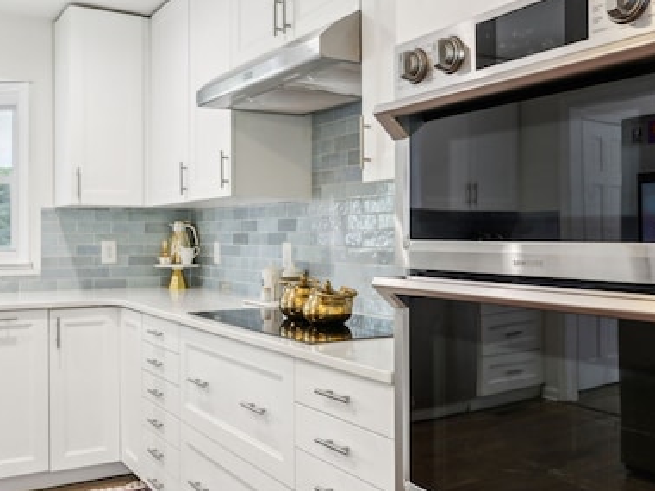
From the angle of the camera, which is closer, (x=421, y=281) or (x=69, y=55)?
(x=421, y=281)

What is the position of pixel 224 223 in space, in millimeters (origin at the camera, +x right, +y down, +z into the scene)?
(-552, -120, 3780)

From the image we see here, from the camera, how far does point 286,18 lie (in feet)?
8.18

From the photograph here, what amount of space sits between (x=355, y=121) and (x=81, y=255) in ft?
6.59

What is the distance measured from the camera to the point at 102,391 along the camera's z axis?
3478 millimetres

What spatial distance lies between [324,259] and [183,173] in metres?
0.86

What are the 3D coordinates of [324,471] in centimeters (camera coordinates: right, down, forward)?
(-1, 59, 187)

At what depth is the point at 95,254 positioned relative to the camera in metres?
4.01

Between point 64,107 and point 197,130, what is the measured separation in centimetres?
98

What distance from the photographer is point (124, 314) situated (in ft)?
11.3

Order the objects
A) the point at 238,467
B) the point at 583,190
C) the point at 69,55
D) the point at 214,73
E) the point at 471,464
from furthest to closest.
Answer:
1. the point at 69,55
2. the point at 214,73
3. the point at 238,467
4. the point at 471,464
5. the point at 583,190

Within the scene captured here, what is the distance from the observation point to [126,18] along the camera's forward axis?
147 inches

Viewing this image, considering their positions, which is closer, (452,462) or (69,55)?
(452,462)

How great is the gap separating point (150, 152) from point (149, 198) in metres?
0.25

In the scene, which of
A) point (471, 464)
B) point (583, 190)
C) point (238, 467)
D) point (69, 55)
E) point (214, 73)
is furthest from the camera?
point (69, 55)

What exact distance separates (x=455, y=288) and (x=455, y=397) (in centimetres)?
23

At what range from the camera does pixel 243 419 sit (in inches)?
89.9

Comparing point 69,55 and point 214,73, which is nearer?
point 214,73

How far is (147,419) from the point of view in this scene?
3.17 metres

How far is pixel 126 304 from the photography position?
334cm

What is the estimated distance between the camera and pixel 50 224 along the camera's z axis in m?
3.89

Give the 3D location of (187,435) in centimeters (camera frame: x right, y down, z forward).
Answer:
(-54, 73, 271)

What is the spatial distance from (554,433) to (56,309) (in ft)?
8.95
